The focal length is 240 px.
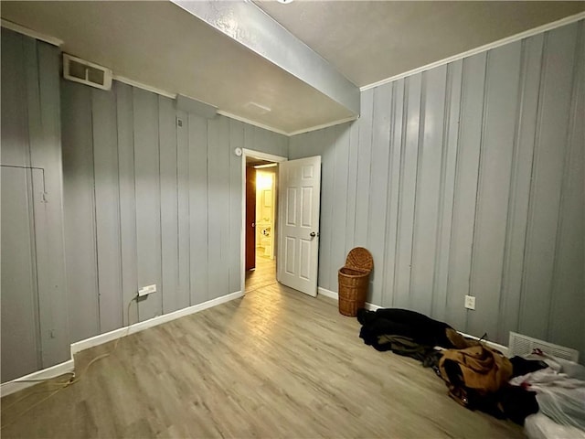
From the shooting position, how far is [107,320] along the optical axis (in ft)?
7.25

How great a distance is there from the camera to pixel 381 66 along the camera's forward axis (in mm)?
2396

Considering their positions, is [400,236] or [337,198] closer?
[400,236]

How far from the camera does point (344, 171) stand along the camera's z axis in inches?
123

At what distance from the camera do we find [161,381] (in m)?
1.73

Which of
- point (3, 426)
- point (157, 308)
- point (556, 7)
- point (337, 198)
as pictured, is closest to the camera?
point (3, 426)

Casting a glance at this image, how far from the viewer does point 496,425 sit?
1.44 meters

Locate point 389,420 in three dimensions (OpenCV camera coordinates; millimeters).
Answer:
(600, 1238, 1465)

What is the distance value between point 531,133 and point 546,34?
29.3 inches

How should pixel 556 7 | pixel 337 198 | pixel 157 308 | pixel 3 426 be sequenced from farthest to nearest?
1. pixel 337 198
2. pixel 157 308
3. pixel 556 7
4. pixel 3 426

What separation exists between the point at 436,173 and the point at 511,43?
1.13m

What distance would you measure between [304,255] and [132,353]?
2.21 m

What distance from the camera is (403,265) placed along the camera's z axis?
104 inches

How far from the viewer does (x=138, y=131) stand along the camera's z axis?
2314 millimetres

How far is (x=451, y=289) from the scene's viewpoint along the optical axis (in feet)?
7.63

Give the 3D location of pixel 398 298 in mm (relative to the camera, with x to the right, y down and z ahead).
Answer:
(1199, 898, 2697)

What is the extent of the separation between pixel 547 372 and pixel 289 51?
9.53 ft

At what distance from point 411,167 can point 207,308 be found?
2884mm

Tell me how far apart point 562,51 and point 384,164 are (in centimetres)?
150

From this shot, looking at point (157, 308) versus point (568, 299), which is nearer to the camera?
point (568, 299)

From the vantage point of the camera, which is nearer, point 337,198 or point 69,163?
point 69,163

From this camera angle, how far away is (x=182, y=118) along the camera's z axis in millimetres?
2602

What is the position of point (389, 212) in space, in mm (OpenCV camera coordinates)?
(1119, -79, 2730)
